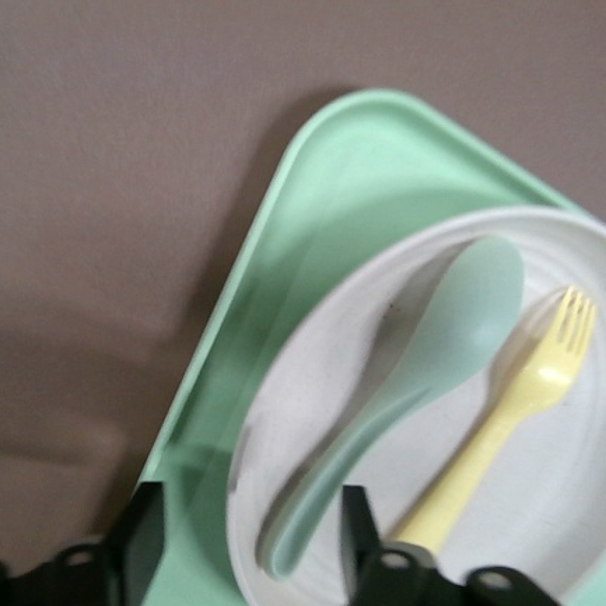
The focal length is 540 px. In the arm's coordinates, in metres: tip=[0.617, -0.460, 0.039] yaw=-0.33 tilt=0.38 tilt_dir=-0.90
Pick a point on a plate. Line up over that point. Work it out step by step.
Plate: at (559, 493)
Spot straight below the gripper: (238, 502)
Offset right in the picture ~ 0.154 m
Offset up in the picture ~ -0.040 m
Picture right, in the arm's axes = (cos(yaw), sin(yaw)) = (cos(-0.33), sin(-0.33)) = (0.946, -0.324)
Picture up, in the arm's axes = (-sin(yaw), cos(yaw)) = (0.324, 0.946)
Move = offset right * picture right + offset up * picture up = 0.154 * (0.946, -0.324) + (-0.040) * (0.324, 0.946) = (0.133, -0.088) m
New position = tip + move = (0.617, -0.460) + (0.133, -0.088) = (0.750, -0.548) m
Length of the move = sqrt(0.133**2 + (-0.088)**2) = 0.159 m
Lined up before the move (within 0.02 m)? 0.159 >= 0.02, so no
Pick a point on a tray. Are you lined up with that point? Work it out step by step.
Tray: at (379, 167)
Spot straight below the gripper: (238, 502)
Offset right in the picture ~ 0.059 m
Offset up in the picture ~ 0.106 m
Picture right, in the arm's axes = (cos(yaw), sin(yaw)) = (cos(-0.33), sin(-0.33)) = (0.946, -0.324)
Picture up, in the arm's axes = (-sin(yaw), cos(yaw)) = (0.324, 0.946)
Move = offset right * picture right + offset up * picture up = 0.059 * (0.946, -0.324) + 0.106 * (0.324, 0.946) = (0.090, 0.081) m
New position = tip + move = (0.617, -0.460) + (0.090, 0.081) = (0.707, -0.379) m
Length of the move = sqrt(0.090**2 + 0.081**2) = 0.121 m
Lined up (within 0.02 m)? 0.121 >= 0.02, so no
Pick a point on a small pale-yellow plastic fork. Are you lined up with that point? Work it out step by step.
Small pale-yellow plastic fork: at (550, 370)
Spot straight below the gripper: (238, 502)
Offset right in the picture ~ 0.129 m
Offset up in the picture ~ 0.028 m
Picture right, in the arm's axes = (cos(yaw), sin(yaw)) = (cos(-0.33), sin(-0.33)) = (0.946, -0.324)
Picture up, in the arm's axes = (-sin(yaw), cos(yaw)) = (0.324, 0.946)
Move = offset right * picture right + offset up * picture up = 0.129 * (0.946, -0.324) + 0.028 * (0.324, 0.946) = (0.131, -0.015) m
New position = tip + move = (0.617, -0.460) + (0.131, -0.015) = (0.748, -0.475) m
Length of the move = sqrt(0.131**2 + (-0.015)**2) = 0.132 m
Lined up (within 0.02 m)? 0.132 >= 0.02, so no
